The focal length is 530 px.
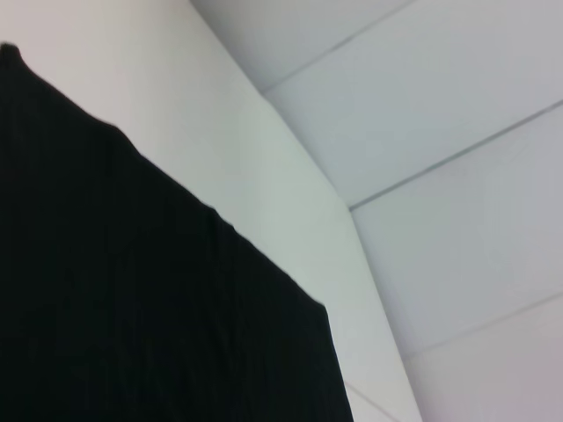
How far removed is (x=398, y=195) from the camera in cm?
127.9

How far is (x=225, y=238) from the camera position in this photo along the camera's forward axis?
0.556 meters

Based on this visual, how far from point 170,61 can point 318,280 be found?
1.244 ft

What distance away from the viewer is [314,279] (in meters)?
0.796

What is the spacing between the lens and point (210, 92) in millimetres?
750

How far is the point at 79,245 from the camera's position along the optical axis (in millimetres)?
339

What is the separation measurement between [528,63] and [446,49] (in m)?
0.182

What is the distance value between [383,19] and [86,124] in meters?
0.734

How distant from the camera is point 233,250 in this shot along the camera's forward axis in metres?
0.562

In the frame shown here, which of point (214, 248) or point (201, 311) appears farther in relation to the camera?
point (214, 248)

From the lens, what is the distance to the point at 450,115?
1.162m

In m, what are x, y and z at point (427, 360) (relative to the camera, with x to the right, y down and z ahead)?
(0.302, 0.291, 1.076)

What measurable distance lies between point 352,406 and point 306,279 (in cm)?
17.8

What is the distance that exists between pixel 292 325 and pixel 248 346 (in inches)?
5.08

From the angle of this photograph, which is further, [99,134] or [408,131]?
[408,131]

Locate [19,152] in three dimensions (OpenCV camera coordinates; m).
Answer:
(-0.155, -0.038, 0.329)

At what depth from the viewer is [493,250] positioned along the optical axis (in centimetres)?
111.6

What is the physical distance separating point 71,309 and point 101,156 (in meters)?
0.144

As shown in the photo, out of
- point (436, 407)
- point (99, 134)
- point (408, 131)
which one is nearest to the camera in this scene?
point (99, 134)

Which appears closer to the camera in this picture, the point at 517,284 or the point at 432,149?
the point at 517,284

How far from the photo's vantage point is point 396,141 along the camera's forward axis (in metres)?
1.197

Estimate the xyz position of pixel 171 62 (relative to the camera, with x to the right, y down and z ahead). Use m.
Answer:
(-0.127, -0.187, 0.662)

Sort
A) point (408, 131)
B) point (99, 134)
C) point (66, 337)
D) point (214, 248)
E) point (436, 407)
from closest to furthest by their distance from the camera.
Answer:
1. point (66, 337)
2. point (99, 134)
3. point (214, 248)
4. point (436, 407)
5. point (408, 131)
